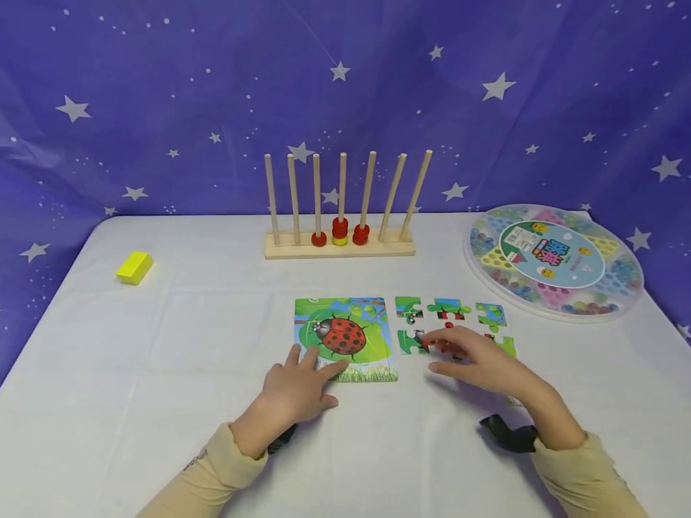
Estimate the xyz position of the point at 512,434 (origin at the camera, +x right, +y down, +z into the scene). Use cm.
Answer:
(18.6, 21.9, 40.2)

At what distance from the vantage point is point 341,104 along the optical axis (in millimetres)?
514

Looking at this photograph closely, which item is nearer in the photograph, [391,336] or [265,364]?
[265,364]

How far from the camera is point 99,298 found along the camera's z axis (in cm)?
53.3

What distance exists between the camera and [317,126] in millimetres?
538

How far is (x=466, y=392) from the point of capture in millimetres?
479

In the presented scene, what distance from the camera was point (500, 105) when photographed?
561mm

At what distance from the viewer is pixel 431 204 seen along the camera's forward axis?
2.360ft

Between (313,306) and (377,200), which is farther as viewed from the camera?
(377,200)

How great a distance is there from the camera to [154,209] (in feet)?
2.19

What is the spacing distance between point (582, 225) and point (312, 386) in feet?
2.05

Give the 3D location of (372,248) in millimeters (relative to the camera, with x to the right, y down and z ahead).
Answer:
(49, -21, 633)

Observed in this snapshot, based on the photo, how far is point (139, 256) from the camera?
0.55 m

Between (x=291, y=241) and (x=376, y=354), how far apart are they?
0.889 ft

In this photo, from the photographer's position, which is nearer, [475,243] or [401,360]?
[401,360]

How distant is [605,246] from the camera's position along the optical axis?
0.67 metres

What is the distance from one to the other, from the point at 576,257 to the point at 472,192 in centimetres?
21.8

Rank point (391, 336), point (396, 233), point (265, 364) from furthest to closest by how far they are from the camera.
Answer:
point (396, 233), point (391, 336), point (265, 364)

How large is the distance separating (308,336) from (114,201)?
50.4 cm

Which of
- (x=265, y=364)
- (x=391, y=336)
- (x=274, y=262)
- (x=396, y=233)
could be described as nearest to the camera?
(x=265, y=364)

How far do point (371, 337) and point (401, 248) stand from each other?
0.20 m

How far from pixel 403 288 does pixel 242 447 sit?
1.188 feet

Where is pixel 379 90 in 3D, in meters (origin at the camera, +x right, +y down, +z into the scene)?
(0.049, -0.278, 0.510)
